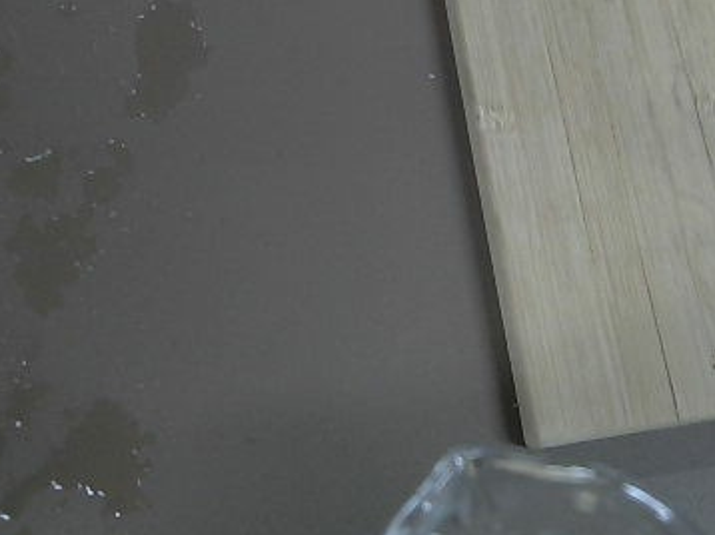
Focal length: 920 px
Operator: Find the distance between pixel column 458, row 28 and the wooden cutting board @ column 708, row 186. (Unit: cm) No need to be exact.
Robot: roughly 14 cm
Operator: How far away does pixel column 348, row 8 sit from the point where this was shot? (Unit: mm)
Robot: roughly 438 mm
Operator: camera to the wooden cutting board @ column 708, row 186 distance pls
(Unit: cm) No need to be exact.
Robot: roughly 41 cm
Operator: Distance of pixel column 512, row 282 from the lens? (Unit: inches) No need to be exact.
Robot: roughly 16 in
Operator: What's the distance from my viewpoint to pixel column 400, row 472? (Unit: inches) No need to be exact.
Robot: roughly 15 in
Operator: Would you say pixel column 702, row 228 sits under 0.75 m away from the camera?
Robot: yep
